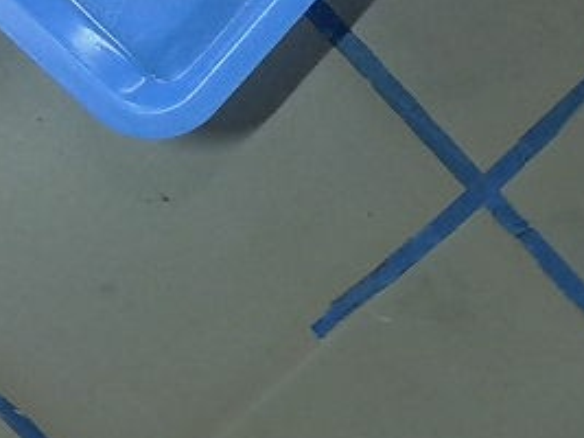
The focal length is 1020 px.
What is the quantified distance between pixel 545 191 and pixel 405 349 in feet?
0.317

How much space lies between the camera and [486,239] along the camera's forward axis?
450 mm

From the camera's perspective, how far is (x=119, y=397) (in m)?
0.495

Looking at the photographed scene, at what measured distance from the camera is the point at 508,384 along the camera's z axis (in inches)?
18.07

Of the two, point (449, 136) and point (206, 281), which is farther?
point (206, 281)

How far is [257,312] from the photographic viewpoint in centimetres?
47.5

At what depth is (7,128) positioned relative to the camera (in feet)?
1.585

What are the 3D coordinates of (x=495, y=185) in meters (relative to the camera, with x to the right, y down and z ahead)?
(0.090, -0.015, 0.445)

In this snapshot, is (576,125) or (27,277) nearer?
(576,125)

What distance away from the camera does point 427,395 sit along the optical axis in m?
0.467

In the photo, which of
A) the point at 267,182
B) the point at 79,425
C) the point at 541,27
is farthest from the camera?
the point at 79,425

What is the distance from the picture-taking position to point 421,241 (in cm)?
45.6

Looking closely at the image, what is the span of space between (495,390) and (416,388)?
0.119ft

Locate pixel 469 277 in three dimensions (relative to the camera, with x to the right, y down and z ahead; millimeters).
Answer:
(80, 26, 454)

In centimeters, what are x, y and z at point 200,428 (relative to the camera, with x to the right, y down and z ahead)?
(-4.3, 9.9, 49.0)

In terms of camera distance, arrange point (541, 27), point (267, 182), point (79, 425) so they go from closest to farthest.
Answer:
point (541, 27), point (267, 182), point (79, 425)

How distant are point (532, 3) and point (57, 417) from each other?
0.294 metres

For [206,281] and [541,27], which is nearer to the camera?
[541,27]

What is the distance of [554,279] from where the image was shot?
0.447 metres

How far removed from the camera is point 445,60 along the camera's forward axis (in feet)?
1.445

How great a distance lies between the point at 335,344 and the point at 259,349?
0.036 m

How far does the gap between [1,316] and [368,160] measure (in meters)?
0.190
